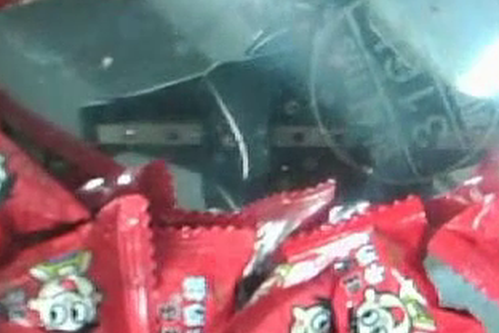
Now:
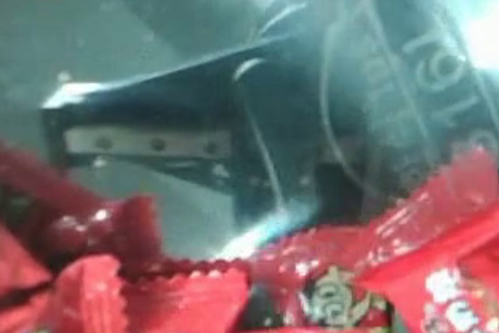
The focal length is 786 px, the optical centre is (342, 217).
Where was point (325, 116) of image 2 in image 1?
[313, 98]
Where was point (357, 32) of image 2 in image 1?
[339, 34]
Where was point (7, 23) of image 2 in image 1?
[65, 17]
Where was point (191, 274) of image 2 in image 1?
[201, 221]
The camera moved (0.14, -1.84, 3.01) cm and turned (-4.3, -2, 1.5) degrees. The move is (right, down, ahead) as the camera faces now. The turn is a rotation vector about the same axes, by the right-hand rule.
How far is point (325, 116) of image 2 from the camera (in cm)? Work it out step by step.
Match in image 1: (313, 98)
Lens distortion: small
Corrected for the turn = (313, 98) rotated by (4.3, 2, -1.5) degrees = (336, 37)
Parallax in y = 37 - 116 = -79 px
Pixels from centre = 37 - 217 = -180 px
Depth = (focal length · move down - pixels from centre · move ahead) / parallax = (786 · (-1.84) - (-180) · 3.01) / (-79) = (-1446.24 - (-541.8)) / (-79) = -904.44 / (-79) = 11.4 cm
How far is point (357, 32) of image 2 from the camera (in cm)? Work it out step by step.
Match in image 1: (339, 34)
Lens distortion: small
Corrected for the turn = (339, 34) rotated by (4.3, 2, -1.5) degrees = (361, -30)
Parallax in y = -30 - 32 = -62 px
Pixels from centre = -30 - 217 = -247 px
Depth = (focal length · move down - pixels from centre · move ahead) / parallax = (786 · (-1.84) - (-247) · 3.01) / (-62) = (-1446.24 - (-743.47)) / (-62) = -702.77 / (-62) = 11.3 cm
